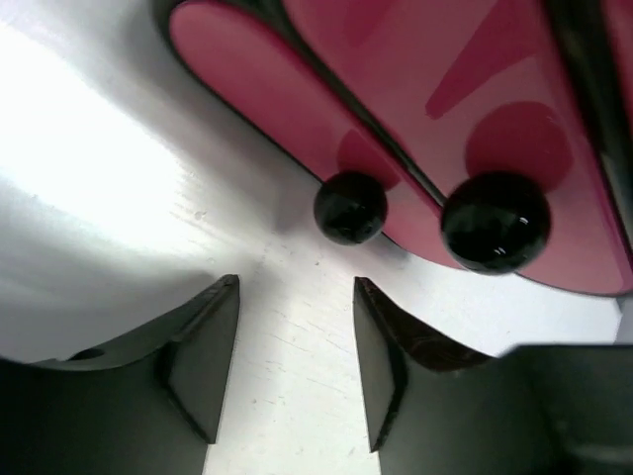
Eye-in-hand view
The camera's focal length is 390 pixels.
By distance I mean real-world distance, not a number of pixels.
How far is pixel <619, 111> to pixel <590, 273>?
8.5 centimeters
Distance of pixel <610, 136> from the lens?
7.9 centimeters
What distance separates pixel <65, 99> from the camera?
12.3 centimeters
Estimate the distance from the camera to pixel <270, 423>.
19.4 centimeters
camera to pixel <590, 273> distance pls
13.8 centimeters
Taking 10 centimeters as the threshold, is pixel <619, 111> beyond it from the camera? Yes or no?
No
